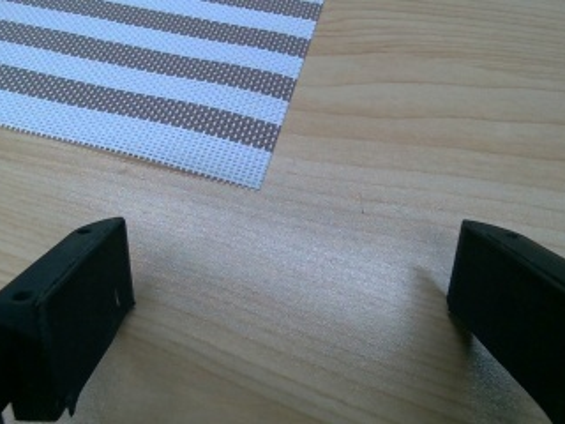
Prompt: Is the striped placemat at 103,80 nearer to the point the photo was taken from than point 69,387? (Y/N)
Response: N

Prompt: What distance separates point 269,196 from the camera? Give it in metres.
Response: ~0.116 metres

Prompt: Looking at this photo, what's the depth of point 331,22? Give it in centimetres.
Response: ~15.6 centimetres

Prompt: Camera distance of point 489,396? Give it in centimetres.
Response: ~9.4 centimetres

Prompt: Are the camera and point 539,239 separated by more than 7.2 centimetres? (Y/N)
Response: Y

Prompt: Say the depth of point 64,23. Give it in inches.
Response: ~5.8 inches

